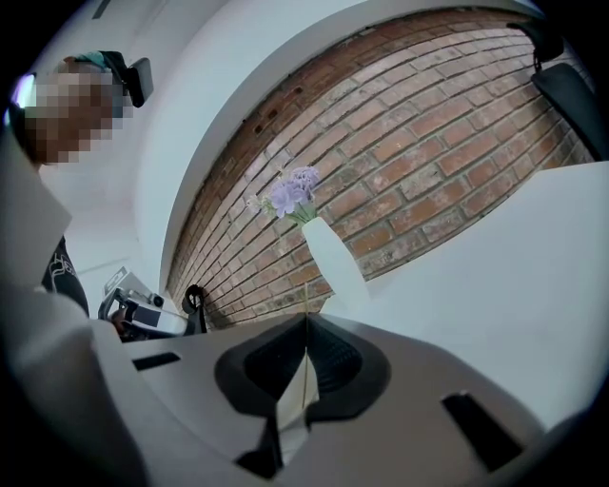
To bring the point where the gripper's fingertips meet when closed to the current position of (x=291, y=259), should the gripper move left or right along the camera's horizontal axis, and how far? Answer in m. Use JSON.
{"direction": "left", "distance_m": 0.042}

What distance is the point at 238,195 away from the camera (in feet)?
1.75

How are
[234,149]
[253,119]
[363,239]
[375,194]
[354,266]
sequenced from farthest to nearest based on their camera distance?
[234,149] > [253,119] > [363,239] > [375,194] > [354,266]

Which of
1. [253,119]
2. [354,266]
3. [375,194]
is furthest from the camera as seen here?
[253,119]

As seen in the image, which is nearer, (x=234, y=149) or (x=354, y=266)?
(x=354, y=266)

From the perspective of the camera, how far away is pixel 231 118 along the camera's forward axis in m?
0.37

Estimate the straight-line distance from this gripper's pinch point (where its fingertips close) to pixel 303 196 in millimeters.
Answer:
201

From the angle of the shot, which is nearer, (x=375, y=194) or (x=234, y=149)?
(x=375, y=194)

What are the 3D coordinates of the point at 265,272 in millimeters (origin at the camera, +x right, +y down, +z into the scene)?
(-159, 112, 552)

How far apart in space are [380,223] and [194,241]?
99.7 cm

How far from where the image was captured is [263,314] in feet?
2.05

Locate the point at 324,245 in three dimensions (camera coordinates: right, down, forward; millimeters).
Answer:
(36, 3, 289)

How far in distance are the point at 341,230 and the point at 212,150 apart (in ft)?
1.89

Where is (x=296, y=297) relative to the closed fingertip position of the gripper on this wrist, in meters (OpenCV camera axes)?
(-0.029, 0.144, 0.408)

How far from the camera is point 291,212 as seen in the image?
9.73 inches

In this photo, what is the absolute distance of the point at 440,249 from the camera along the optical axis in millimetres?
276

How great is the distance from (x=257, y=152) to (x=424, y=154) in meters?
0.52

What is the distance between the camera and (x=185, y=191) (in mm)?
535

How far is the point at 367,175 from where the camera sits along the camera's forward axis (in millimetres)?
334

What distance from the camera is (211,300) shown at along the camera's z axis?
843 mm

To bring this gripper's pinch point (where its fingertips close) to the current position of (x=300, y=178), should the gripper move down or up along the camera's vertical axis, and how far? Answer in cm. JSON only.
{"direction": "up", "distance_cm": 17.1}

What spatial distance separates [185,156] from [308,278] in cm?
69.9

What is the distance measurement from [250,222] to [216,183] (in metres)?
0.29

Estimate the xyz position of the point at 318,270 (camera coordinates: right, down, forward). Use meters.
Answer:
(0.039, 0.084, 0.451)

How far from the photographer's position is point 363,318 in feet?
0.84

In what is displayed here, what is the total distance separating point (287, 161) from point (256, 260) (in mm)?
386
